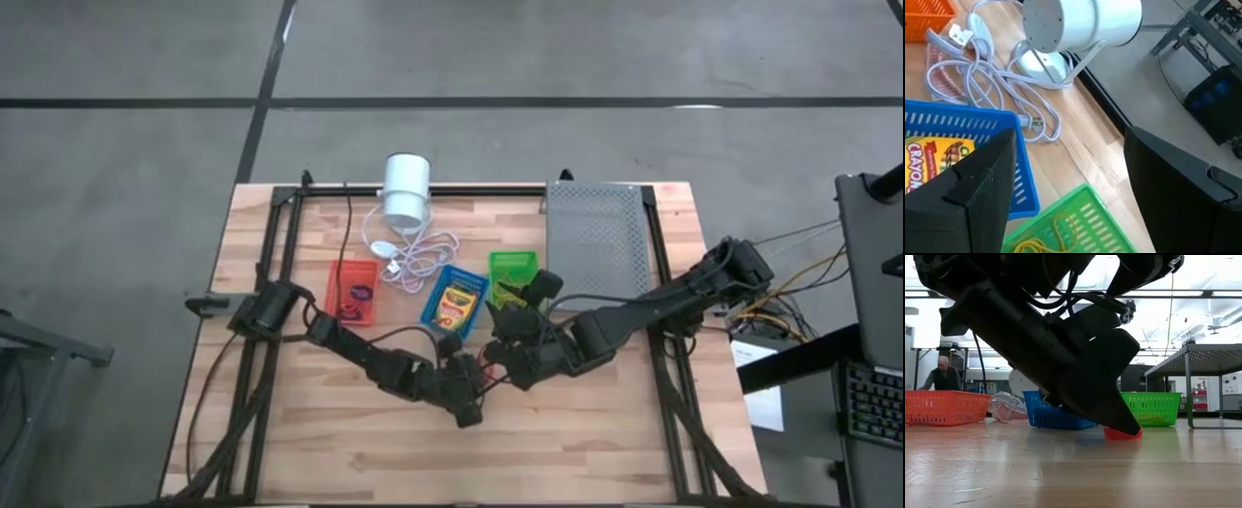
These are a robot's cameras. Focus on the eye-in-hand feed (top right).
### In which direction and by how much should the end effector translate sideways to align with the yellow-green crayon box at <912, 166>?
Left by 12.9 centimeters.

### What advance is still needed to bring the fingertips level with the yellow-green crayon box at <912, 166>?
Approx. 12.7 centimeters.

